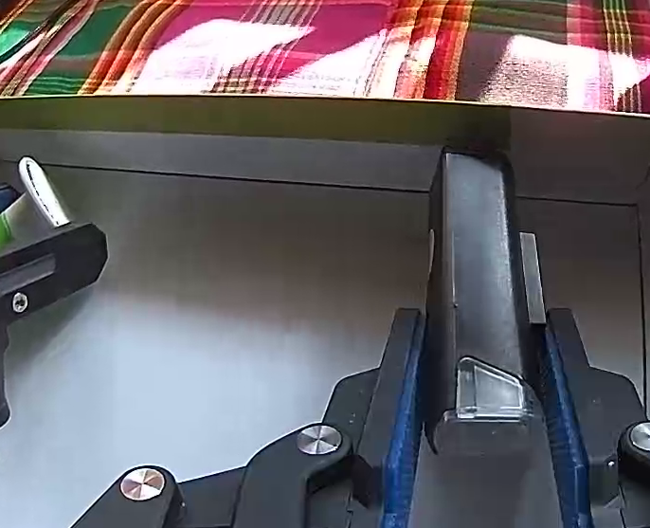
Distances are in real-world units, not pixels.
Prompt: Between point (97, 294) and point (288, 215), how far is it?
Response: roughly 65 mm

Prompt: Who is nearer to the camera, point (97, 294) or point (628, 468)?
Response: point (628, 468)

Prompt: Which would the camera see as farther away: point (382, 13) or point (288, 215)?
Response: point (382, 13)

